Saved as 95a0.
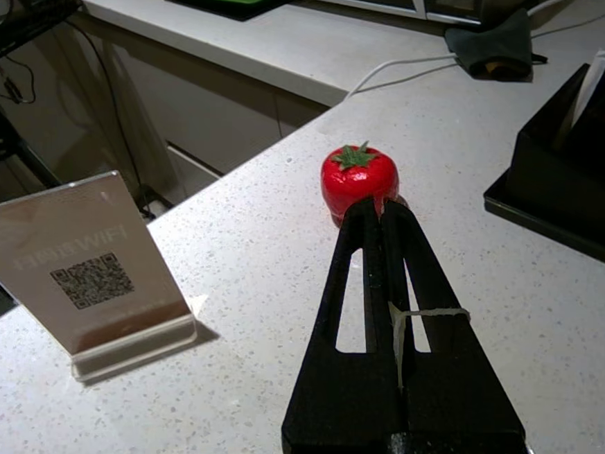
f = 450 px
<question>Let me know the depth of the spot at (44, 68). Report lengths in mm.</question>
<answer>1444 mm</answer>
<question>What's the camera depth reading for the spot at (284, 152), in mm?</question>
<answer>560 mm</answer>
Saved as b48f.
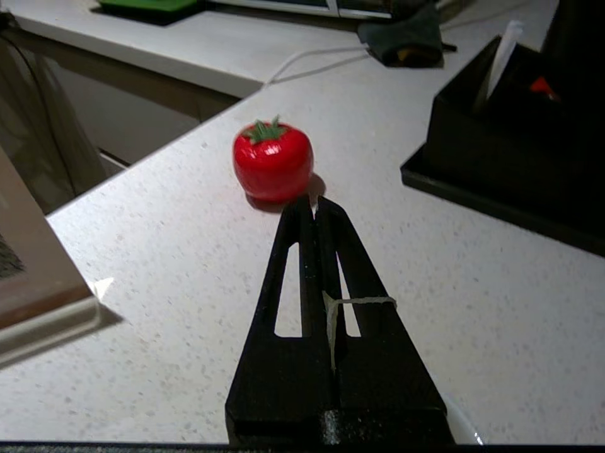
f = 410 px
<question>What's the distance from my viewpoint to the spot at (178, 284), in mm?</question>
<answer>328 mm</answer>
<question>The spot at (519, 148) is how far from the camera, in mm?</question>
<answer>328 mm</answer>
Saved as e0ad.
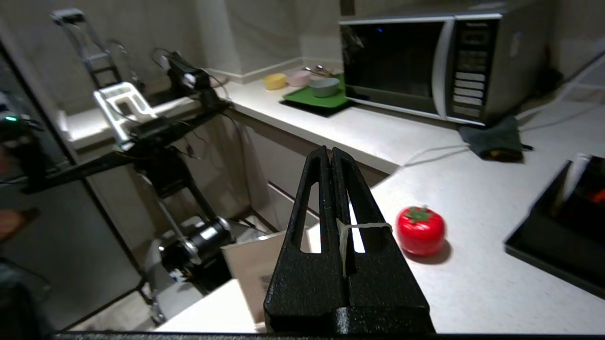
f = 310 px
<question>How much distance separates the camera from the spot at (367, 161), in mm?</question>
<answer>802 mm</answer>
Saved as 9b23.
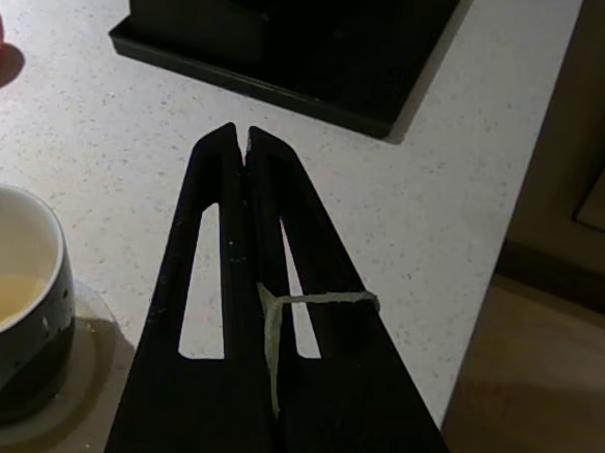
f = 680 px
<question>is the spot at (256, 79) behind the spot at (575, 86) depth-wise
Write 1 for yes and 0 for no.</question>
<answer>0</answer>
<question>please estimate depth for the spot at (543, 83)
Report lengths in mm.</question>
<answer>552 mm</answer>
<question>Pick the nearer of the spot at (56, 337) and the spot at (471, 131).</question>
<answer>The spot at (56, 337)</answer>
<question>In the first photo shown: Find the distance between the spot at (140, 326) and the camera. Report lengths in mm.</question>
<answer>377 mm</answer>
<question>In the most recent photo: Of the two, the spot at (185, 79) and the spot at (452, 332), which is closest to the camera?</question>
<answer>The spot at (452, 332)</answer>
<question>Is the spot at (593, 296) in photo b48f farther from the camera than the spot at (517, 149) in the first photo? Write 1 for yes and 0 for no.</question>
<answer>0</answer>
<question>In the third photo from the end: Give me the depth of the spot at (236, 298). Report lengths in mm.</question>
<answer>317 mm</answer>
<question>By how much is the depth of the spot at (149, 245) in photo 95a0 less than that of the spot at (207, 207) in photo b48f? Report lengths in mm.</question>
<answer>67 mm</answer>
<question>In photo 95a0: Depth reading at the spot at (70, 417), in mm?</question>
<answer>344 mm</answer>
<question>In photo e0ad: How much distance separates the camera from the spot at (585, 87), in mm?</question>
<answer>857 mm</answer>
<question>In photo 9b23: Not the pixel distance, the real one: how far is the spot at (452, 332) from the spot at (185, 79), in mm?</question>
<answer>276 mm</answer>
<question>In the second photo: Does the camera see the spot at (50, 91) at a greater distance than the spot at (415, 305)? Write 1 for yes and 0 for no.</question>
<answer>1</answer>
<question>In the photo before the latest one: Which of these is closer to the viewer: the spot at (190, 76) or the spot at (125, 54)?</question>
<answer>The spot at (190, 76)</answer>
